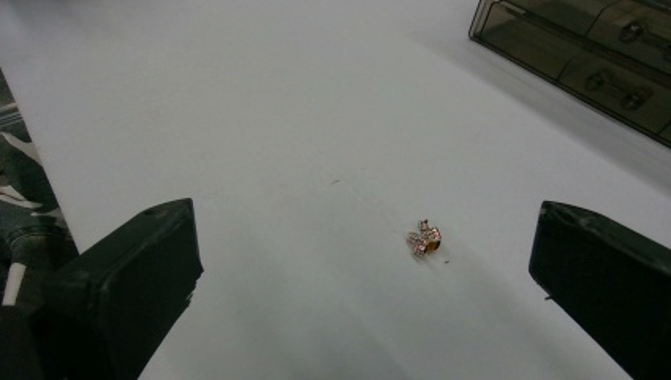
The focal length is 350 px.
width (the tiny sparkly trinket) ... 0.6 inches
